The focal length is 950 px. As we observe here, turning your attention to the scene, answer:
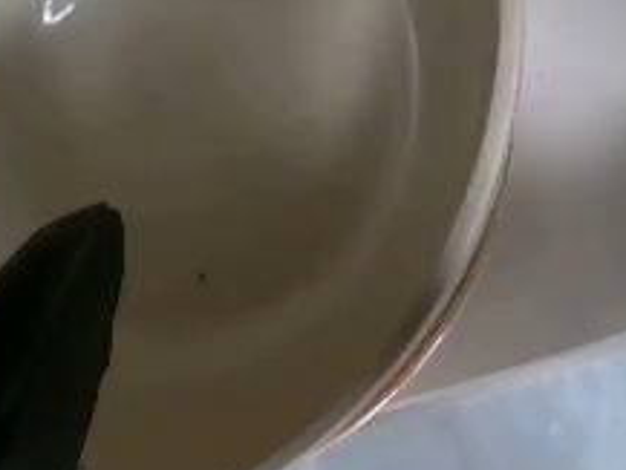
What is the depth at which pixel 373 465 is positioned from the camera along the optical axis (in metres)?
0.63

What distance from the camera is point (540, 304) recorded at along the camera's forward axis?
0.19 m

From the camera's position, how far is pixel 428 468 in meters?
0.61

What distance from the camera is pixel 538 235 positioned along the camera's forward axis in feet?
0.66

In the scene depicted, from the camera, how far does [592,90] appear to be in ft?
0.66

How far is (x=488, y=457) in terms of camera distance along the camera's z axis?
59.9 cm

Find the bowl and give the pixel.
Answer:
[76,119]

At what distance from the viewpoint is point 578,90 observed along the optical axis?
7.97 inches
